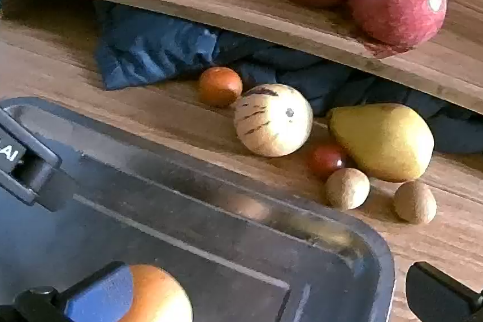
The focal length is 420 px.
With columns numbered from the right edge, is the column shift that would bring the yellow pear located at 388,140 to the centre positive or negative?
positive
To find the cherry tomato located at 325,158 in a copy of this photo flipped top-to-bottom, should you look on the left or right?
right
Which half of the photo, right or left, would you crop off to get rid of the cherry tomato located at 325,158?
right
